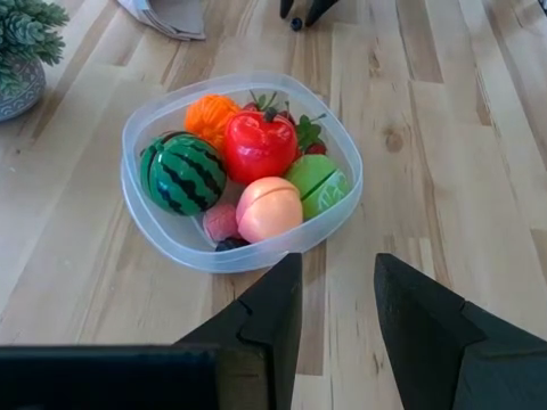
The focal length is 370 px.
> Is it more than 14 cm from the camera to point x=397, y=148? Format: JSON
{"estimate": true}
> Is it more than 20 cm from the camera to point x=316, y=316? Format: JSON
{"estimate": true}
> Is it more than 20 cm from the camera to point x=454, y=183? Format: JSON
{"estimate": true}
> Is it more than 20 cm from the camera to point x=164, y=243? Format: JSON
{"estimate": true}
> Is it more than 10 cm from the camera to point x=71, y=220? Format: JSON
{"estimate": true}
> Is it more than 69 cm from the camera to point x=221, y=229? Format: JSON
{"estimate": false}
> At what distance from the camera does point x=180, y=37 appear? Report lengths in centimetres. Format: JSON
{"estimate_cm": 43.1}
